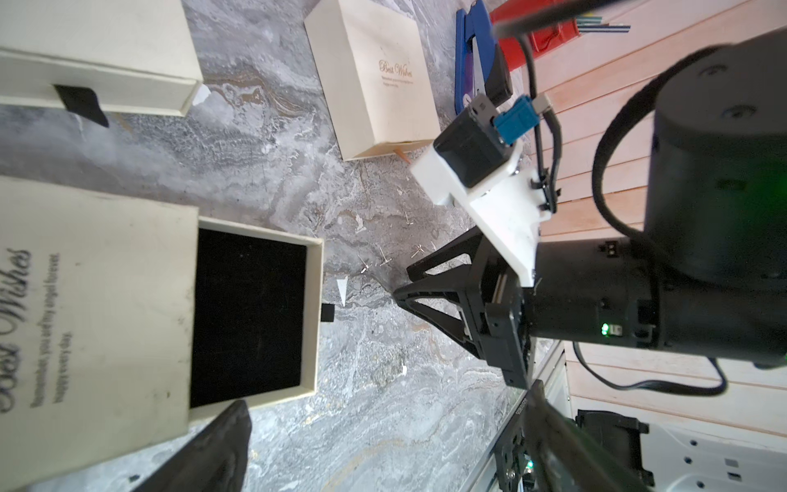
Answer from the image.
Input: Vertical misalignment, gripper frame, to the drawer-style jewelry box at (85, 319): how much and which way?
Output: 0.035m up
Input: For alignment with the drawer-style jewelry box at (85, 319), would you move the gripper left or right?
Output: Left
